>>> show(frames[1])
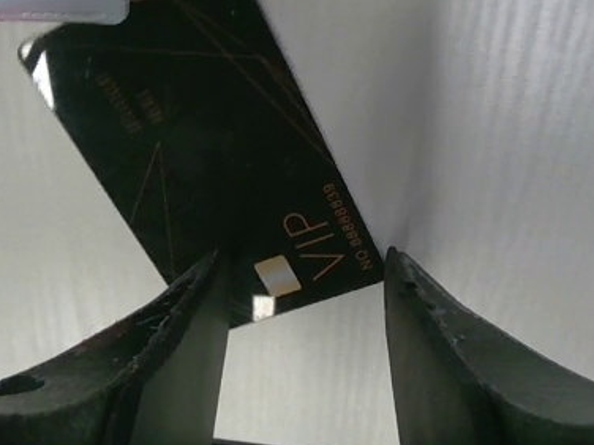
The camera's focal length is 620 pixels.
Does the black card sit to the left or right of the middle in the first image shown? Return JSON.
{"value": "left"}
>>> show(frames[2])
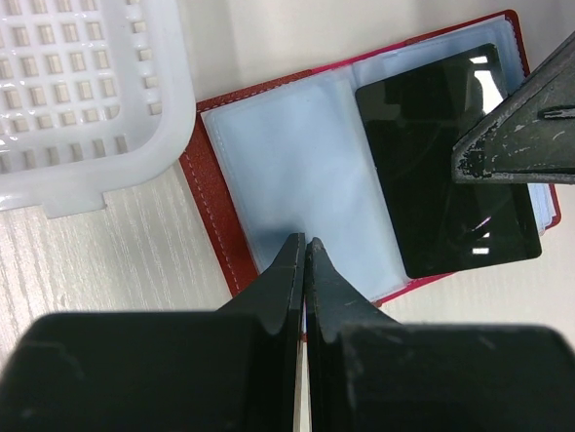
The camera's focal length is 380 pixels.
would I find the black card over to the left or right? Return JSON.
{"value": "right"}
